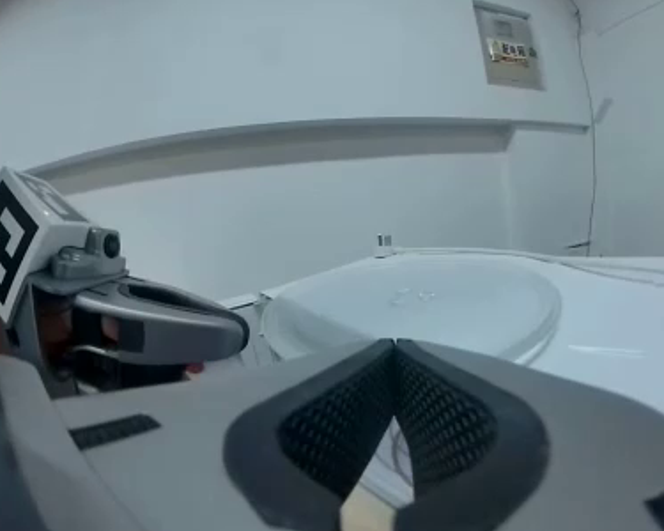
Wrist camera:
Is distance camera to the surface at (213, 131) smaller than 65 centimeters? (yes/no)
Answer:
No
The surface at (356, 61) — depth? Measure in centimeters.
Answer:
98.1 centimeters
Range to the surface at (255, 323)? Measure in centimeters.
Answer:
34.0 centimeters
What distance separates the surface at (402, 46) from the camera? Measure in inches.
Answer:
37.8 inches
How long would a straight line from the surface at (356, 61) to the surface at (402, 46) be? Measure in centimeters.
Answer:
24.7 centimeters
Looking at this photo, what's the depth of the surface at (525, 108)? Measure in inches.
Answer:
40.3 inches
